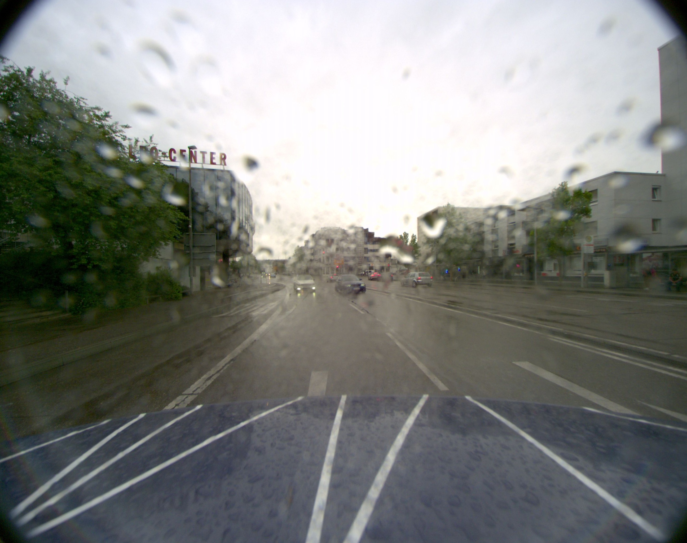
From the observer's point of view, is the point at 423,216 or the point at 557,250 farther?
the point at 423,216

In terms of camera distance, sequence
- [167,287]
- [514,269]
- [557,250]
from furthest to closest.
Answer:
[514,269]
[557,250]
[167,287]

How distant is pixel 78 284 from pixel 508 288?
1008 inches

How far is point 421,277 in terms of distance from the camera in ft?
71.1

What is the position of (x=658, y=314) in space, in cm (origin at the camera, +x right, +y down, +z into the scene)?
(1041, 133, 801)

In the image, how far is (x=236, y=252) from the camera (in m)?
36.3

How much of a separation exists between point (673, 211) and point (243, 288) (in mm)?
39838

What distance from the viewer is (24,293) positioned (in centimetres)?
942

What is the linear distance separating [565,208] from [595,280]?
8072 millimetres

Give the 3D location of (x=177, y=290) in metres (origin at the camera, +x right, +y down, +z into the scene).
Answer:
(-11.43, 1.12, 16.50)

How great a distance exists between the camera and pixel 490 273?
3415cm

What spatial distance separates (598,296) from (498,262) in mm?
23500

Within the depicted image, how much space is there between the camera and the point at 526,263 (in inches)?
1097

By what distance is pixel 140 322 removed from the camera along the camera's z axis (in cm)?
891

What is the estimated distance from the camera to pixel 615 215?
64.6 ft

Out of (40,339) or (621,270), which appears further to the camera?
(621,270)

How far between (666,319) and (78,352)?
15.6 meters

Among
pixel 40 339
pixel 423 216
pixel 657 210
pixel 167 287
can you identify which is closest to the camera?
pixel 40 339

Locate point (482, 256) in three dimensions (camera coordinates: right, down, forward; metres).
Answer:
(19.67, -2.51, 34.47)

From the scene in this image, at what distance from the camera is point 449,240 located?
3284 centimetres

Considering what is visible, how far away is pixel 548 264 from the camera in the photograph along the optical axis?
25.8 meters

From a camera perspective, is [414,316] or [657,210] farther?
[657,210]

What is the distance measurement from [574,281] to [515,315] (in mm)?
21301
